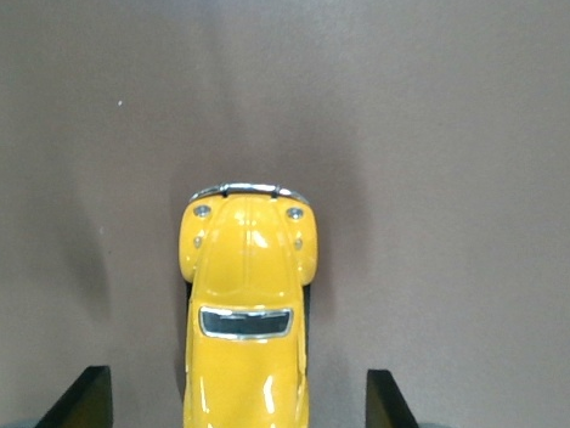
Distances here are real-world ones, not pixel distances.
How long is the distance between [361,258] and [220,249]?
0.196ft

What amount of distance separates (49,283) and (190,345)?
6.3 centimetres

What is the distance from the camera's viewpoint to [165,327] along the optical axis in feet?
0.590

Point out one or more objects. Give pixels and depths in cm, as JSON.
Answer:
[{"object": "small glossy yellow beetle car", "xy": [246, 337], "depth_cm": 14.7}]

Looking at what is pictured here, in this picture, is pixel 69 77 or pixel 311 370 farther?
pixel 311 370

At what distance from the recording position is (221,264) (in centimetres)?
14.8

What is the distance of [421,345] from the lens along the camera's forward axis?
0.617ft

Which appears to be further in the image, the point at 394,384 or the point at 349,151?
the point at 349,151

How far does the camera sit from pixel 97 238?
17.3cm

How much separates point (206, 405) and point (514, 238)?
13.0 centimetres

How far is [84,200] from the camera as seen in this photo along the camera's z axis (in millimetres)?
170

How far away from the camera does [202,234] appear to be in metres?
0.154

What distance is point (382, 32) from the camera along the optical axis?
0.169 m

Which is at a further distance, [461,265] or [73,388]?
[461,265]

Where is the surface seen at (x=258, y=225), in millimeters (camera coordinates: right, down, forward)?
(-9, 4, 150)

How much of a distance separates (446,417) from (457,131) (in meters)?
0.116

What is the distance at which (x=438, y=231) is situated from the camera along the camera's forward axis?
0.181 metres

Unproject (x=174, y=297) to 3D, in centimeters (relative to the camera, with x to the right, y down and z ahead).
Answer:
(-4.2, 3.2, 17.8)
